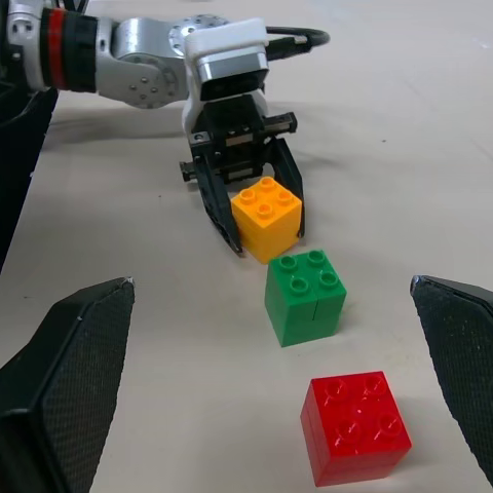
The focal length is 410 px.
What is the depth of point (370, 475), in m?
0.168
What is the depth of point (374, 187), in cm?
30.9
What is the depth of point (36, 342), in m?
0.067
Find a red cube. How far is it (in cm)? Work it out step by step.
Location: (356, 425)
Edges: (305, 436), (401, 417)
Apparent size = √((401 − 305)² + (436 − 417)²) = 98 px
Real size ≈ 4.1 cm
Distance from the camera = focal length × real size ÷ apparent size = 410 × 4.1 ÷ 98 = 17.2 cm
